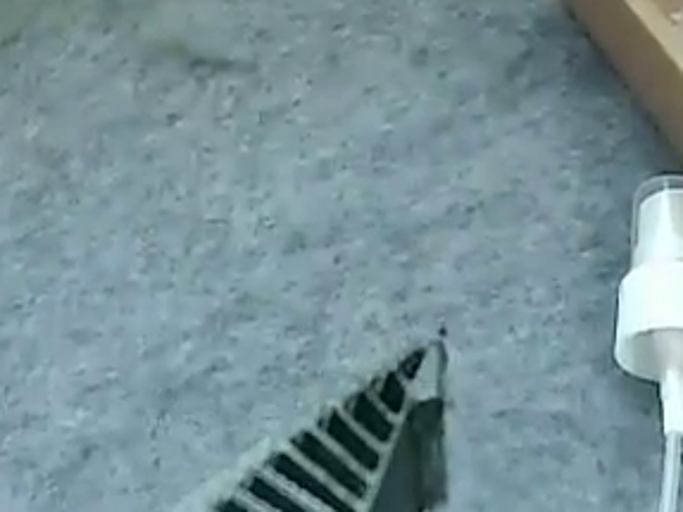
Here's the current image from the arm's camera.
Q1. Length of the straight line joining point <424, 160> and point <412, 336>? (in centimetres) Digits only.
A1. 5.1

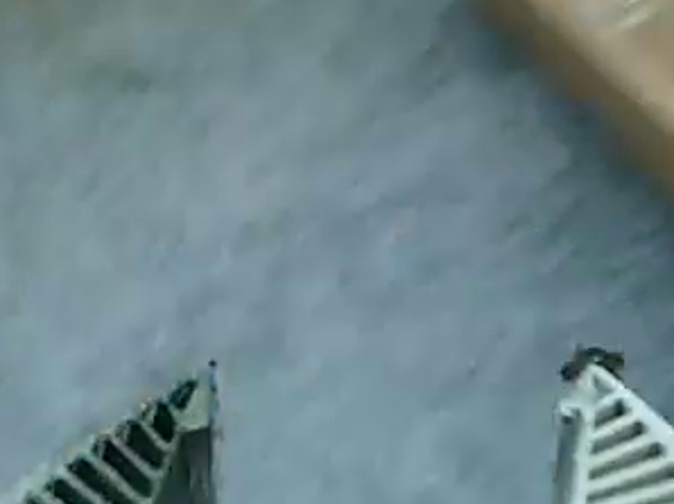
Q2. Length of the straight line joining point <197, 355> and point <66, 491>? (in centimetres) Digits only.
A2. 16.0

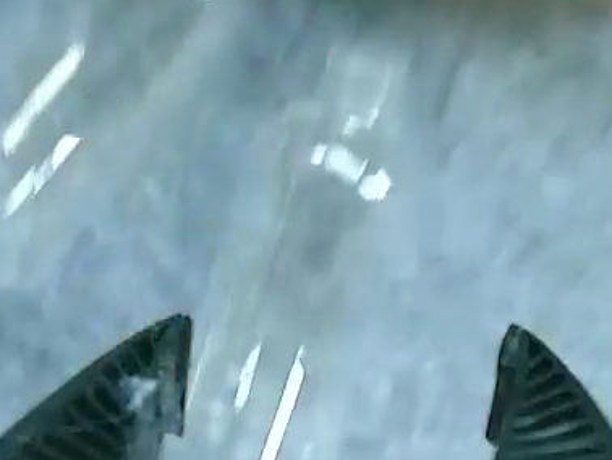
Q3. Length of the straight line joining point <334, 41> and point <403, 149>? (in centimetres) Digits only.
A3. 3.3

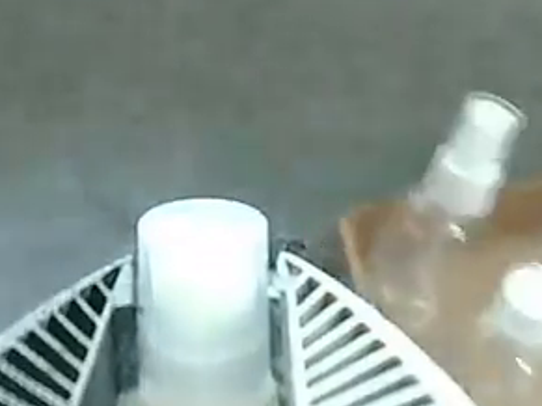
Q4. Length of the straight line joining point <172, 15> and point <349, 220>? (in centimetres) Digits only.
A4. 18.7

